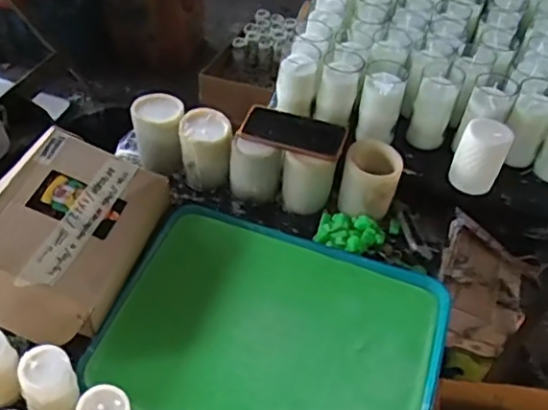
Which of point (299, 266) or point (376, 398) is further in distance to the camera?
point (299, 266)

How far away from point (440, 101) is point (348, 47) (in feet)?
0.569

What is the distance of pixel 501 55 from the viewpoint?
1.014 meters

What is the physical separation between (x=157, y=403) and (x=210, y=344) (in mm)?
103

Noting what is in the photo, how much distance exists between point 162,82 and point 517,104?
1.466 metres

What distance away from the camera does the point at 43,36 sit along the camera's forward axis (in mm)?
1968

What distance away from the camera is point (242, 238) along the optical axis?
35.88 inches

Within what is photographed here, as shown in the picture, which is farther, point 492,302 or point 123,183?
point 492,302

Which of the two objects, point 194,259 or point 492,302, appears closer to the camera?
point 194,259

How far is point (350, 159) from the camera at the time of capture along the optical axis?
93.2cm

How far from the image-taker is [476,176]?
3.038 feet

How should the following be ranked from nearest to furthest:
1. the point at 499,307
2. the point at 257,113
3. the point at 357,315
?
the point at 357,315
the point at 257,113
the point at 499,307

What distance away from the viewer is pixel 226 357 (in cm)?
77.8

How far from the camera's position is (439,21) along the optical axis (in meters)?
1.094

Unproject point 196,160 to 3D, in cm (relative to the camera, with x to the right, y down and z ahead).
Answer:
(-12.4, -7.1, 94.4)

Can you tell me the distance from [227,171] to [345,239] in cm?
21.4

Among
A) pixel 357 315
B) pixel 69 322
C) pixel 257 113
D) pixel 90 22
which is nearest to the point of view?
pixel 69 322

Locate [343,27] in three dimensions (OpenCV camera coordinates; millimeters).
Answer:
(119, -308, 1039)

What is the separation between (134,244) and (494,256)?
830 mm

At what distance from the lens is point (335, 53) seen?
3.228 feet

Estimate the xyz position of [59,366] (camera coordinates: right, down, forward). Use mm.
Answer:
(-246, 186, 672)

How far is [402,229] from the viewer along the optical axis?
948 mm

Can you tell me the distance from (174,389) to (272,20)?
1401mm
